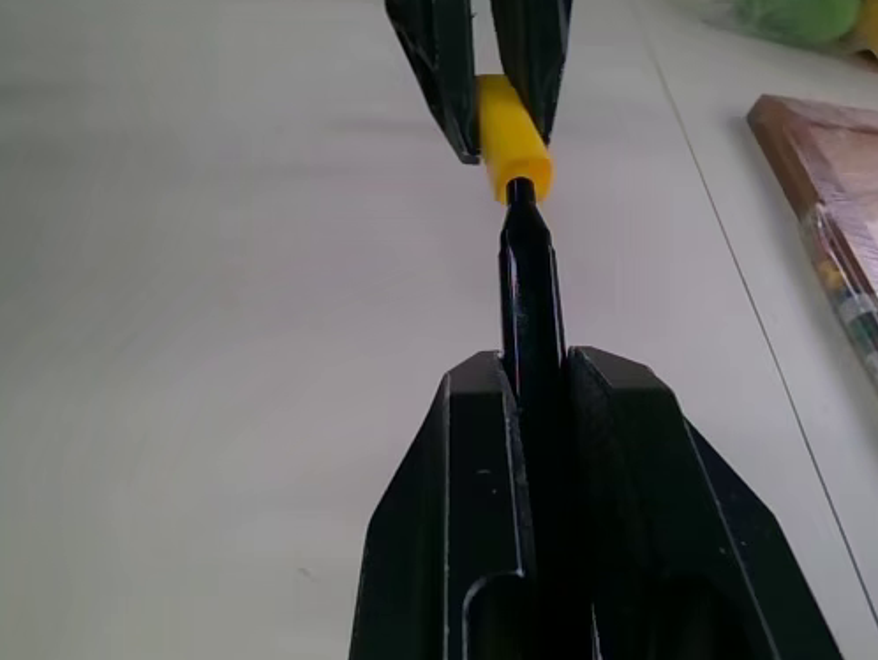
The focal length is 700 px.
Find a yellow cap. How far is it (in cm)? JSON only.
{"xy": [512, 147], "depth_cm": 12.6}
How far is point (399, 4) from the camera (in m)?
0.13
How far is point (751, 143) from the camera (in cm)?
38.8
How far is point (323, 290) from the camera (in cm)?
25.9
